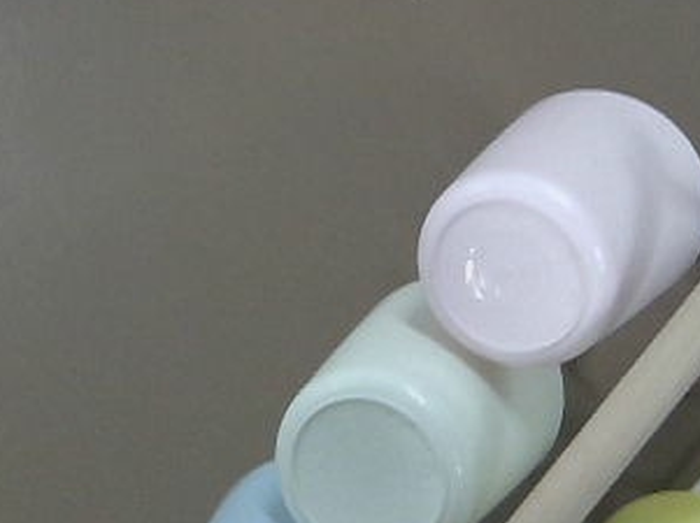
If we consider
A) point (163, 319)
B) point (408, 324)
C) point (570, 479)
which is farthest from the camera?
point (163, 319)

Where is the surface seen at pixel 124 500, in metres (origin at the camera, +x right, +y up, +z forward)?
(-0.092, -0.097, 0.458)

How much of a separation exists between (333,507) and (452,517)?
30 mm

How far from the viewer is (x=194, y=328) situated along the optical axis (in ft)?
1.496

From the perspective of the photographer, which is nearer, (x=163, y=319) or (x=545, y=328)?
(x=545, y=328)

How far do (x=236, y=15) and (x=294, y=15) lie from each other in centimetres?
2.5

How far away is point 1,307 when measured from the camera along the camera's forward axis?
468 millimetres

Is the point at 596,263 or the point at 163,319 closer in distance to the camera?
the point at 596,263

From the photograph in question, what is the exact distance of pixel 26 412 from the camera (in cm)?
46.5

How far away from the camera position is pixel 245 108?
0.456 m

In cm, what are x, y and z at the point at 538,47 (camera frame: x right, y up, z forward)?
(7.8, 8.8, 43.9)

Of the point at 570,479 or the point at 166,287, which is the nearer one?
the point at 570,479

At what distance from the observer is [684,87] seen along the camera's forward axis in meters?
0.430

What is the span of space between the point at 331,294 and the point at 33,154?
0.143 meters

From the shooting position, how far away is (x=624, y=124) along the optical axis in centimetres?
28.3

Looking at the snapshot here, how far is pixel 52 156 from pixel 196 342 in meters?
0.102

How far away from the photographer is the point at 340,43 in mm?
452

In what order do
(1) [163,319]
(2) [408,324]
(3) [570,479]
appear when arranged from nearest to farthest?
1. (3) [570,479]
2. (2) [408,324]
3. (1) [163,319]

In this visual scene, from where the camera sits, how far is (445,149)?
443mm

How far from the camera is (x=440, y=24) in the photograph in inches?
17.53

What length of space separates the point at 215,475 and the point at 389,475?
0.612 feet

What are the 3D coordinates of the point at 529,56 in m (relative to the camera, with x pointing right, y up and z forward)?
(0.074, 0.084, 0.439)

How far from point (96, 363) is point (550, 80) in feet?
0.728
